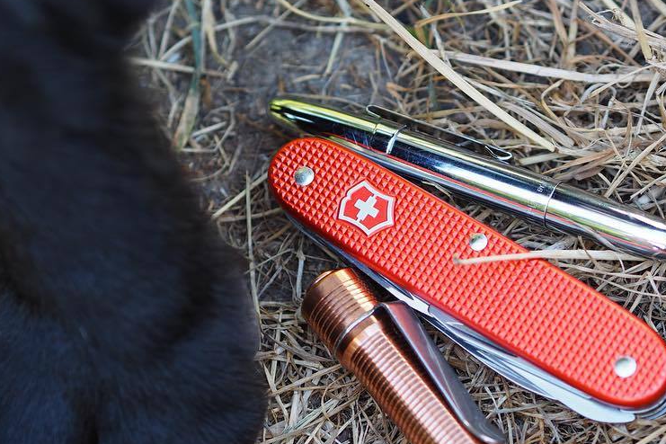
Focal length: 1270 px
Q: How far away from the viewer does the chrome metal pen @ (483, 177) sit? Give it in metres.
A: 0.258 m
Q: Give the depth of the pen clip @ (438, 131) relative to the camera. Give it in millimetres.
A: 273 mm
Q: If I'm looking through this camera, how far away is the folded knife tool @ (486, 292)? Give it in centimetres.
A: 25.1 cm
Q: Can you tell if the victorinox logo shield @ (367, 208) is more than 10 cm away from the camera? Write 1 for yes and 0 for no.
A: 1
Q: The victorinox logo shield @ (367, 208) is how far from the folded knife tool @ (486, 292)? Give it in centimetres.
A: 3.0 cm
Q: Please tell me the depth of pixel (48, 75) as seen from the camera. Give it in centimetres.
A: 19.7 cm
